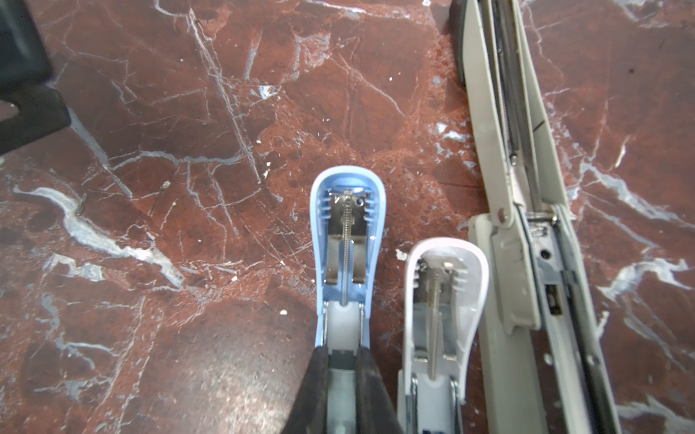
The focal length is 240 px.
Which one is closer up, the surface at [522, 55] or the surface at [562, 276]?
Answer:
It looks like the surface at [562, 276] is nearer.
i need the depth for the surface at [268, 314]
Answer:
Estimated at 12.2 centimetres.
Farther one, the surface at [176, 14] or the surface at [550, 88]?
Answer:
The surface at [176, 14].
Not the pixel distance, the real one: how far is the surface at [459, 375] from the surface at [176, 14]?
Answer:
26.5 centimetres or so.
Which sits closer to the camera, the surface at [202, 92] or the surface at [459, 375], in this frame?
Answer:
It looks like the surface at [459, 375] is nearer.
If you stretched a string from the surface at [268, 314] straight to the surface at [562, 276], how long would it be?
Answer:
roughly 12.6 centimetres
